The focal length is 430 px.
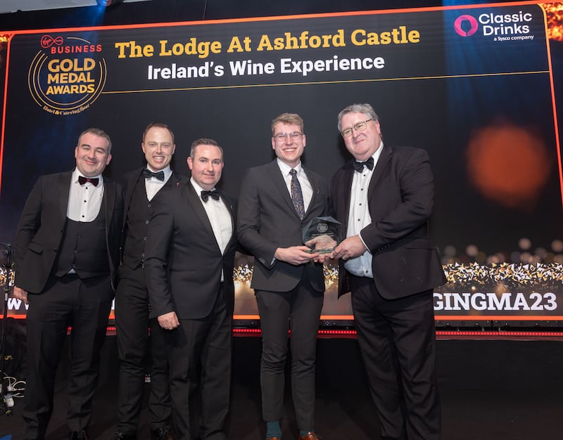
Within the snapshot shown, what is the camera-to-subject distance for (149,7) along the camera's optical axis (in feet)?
14.8

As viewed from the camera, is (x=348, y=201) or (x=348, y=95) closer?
(x=348, y=201)

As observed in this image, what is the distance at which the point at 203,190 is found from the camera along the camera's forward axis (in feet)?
8.95

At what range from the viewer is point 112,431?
3.02 metres

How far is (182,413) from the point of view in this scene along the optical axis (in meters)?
2.50

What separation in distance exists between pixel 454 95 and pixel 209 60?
2411mm

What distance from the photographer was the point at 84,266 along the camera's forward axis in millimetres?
2830

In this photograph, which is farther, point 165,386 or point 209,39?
point 209,39

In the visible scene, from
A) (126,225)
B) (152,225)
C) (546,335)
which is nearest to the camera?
(152,225)

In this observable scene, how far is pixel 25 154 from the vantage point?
4301mm

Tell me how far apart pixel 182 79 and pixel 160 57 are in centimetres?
34

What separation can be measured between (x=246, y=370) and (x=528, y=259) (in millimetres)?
2753

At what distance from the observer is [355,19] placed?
4.28 m

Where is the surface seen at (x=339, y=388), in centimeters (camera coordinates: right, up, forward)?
(52, -151, 387)

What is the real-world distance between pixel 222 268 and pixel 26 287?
129 cm

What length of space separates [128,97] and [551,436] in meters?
4.51

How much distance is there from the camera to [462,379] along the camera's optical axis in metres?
3.82

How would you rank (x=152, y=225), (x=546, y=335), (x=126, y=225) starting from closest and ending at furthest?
(x=152, y=225)
(x=126, y=225)
(x=546, y=335)

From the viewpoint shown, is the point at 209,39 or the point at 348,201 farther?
the point at 209,39

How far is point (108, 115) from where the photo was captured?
4.32m

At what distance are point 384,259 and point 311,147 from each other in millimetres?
1925

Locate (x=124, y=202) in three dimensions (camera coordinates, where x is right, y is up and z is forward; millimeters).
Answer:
(-1136, 125, 3127)

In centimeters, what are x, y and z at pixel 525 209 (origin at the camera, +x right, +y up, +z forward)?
(222, 9, 395)
